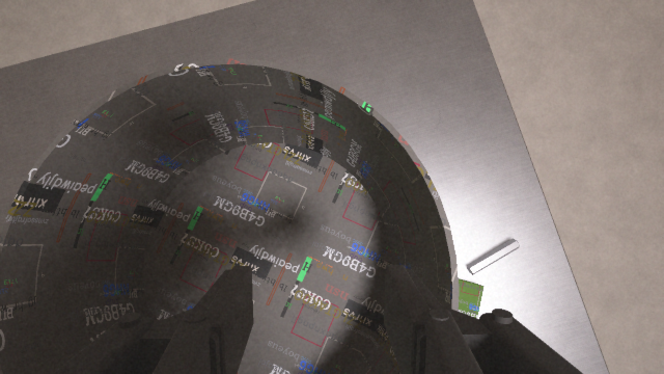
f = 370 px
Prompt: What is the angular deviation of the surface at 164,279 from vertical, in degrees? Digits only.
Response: 90

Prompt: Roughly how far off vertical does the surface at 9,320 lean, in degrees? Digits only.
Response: 0

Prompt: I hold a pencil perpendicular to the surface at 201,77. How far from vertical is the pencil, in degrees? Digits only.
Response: 89

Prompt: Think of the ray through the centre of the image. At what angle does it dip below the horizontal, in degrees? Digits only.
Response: 82

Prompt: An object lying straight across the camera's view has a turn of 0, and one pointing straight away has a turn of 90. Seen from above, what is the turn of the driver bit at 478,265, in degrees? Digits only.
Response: 29

